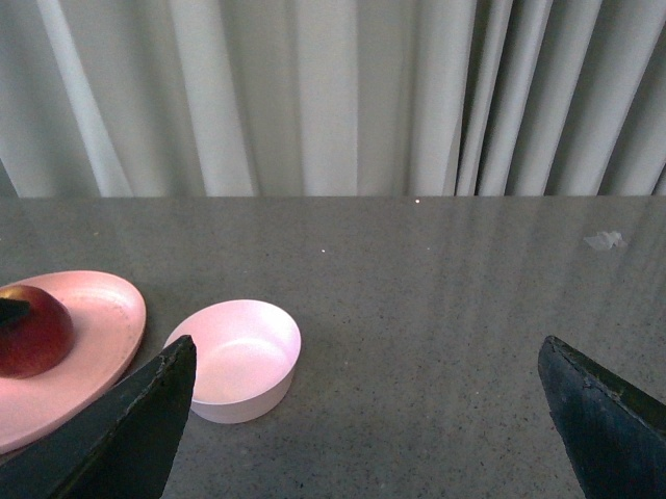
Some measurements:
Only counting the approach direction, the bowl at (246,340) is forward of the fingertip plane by 24.5 cm.
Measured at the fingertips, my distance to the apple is 39.0 cm.
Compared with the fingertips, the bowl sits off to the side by 9.8 cm to the left.
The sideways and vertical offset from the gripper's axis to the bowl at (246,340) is 9.8 cm to the left and 21.7 cm down.
